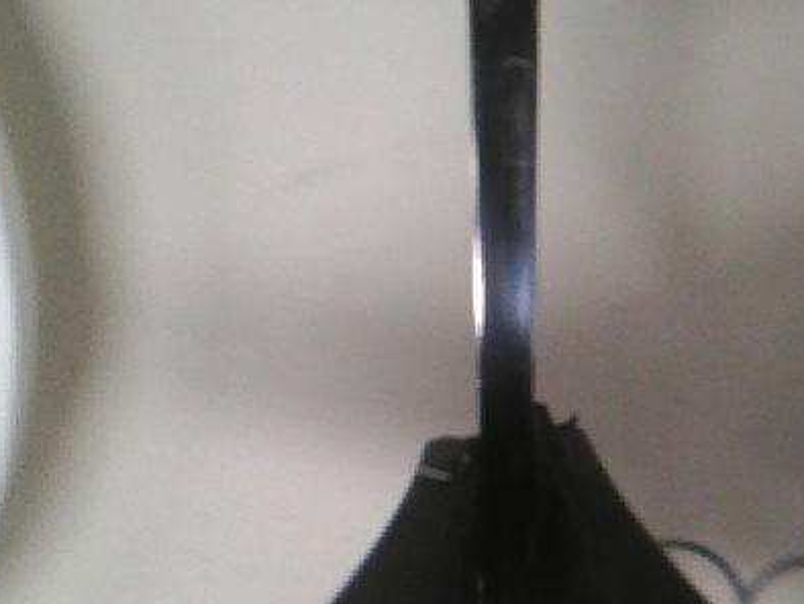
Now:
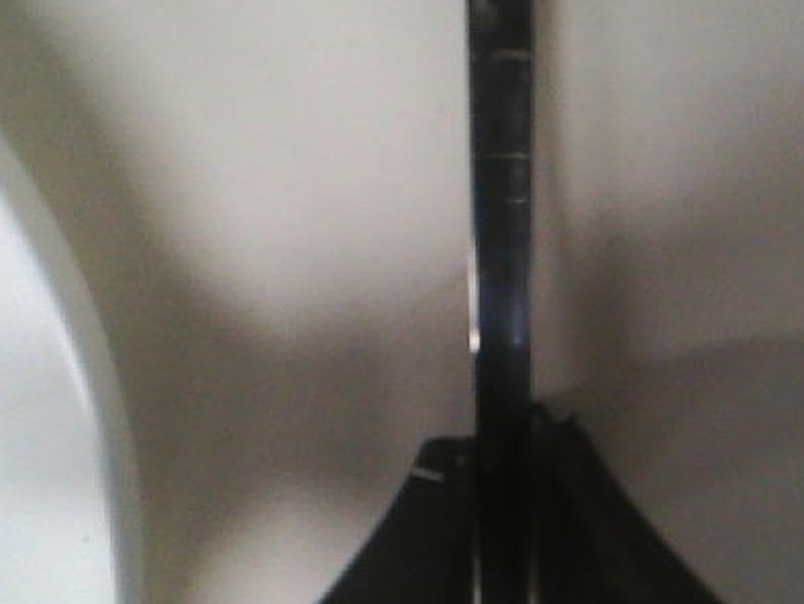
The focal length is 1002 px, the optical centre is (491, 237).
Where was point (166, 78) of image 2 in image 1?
[94, 12]
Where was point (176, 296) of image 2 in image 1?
[81, 177]
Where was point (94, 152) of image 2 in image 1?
[34, 61]
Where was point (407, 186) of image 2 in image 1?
[263, 111]
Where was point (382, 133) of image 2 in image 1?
[249, 69]
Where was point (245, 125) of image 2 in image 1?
[149, 53]
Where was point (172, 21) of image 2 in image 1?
out of view
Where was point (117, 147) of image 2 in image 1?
[51, 60]
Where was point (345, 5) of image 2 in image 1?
out of view
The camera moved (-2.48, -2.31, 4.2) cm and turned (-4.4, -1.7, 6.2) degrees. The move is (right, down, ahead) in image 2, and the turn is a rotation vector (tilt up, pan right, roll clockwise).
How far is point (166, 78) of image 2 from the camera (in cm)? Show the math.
Same point in image 1: (94, 12)
Lens distortion: small
With the camera's turn undone = (94, 12) rotated by (4.4, 1.7, -6.2) degrees = (95, -24)
Shift in y = -24 - 78 = -102 px
Pixels from centre = -24 - 237 = -261 px
Depth = (focal length * move down - pixels from centre * move ahead) / shift = (1002 * (-2.31) - (-261) * 4.2) / (-102) = (-2314.62 - (-1096.2)) / (-102) = -1218.42 / (-102) = 11.9 cm
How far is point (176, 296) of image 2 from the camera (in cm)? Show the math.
Same point in image 1: (81, 177)
Lens distortion: small
With the camera's turn undone = (81, 177) rotated by (4.4, 1.7, -6.2) degrees = (105, 144)
Shift in y = 144 - 296 = -152 px
Pixels from centre = 144 - 237 = -93 px
Depth = (focal length * move down - pixels from centre * move ahead) / shift = (1002 * (-2.31) - (-93) * 4.2) / (-152) = (-2314.62 - (-390.6)) / (-152) = -1924.02 / (-152) = 12.7 cm
